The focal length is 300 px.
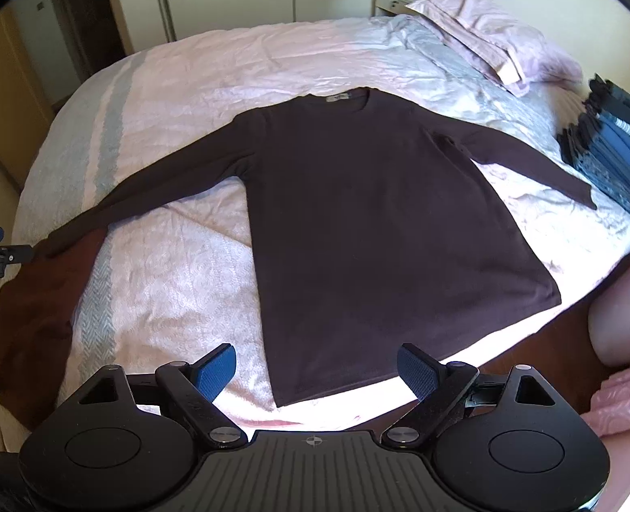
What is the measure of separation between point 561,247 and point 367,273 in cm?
43.1

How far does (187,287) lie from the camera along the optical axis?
0.414 meters

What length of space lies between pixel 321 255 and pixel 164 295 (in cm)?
24.2

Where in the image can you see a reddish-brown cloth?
(35, 318)

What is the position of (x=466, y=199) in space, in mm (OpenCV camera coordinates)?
(283, -111, 513)

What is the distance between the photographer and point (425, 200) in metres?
0.510

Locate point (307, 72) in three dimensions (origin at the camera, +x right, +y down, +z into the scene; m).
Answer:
(-0.025, -0.561, 0.802)

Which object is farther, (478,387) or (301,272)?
(301,272)

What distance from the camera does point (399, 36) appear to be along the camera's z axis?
102.2 centimetres

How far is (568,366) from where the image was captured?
77.9cm

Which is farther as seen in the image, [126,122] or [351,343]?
[126,122]

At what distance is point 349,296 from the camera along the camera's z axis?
1.329 ft

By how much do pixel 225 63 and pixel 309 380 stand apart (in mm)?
991

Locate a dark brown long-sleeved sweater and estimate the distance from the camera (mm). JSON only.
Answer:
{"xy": [375, 221], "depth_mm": 482}

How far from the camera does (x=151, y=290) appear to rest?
15.99 inches

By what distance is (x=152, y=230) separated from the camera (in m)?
0.467

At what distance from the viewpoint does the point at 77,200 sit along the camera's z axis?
1.682 ft

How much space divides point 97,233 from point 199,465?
1.781 feet

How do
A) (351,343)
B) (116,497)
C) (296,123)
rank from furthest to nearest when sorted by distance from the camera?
(296,123) → (351,343) → (116,497)
